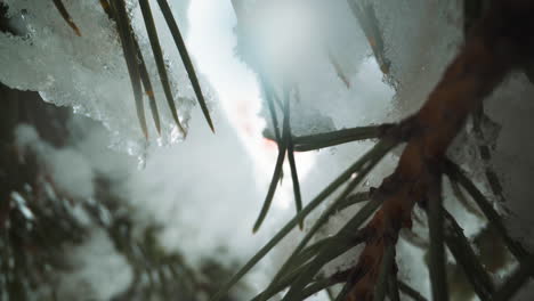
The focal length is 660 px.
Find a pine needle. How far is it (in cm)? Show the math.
Position in the image: (292, 157)
Edges: (286, 91), (301, 228)
Size in the image = sqrt((301 - 286)**2 + (228 - 91)**2) = 138 px
Real size ~ 3.5 cm
Depth = focal length * real size / size in the image = 660 * 3.5 / 138 = 16.7 cm
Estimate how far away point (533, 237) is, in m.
0.181
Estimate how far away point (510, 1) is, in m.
0.110
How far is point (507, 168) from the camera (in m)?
0.192
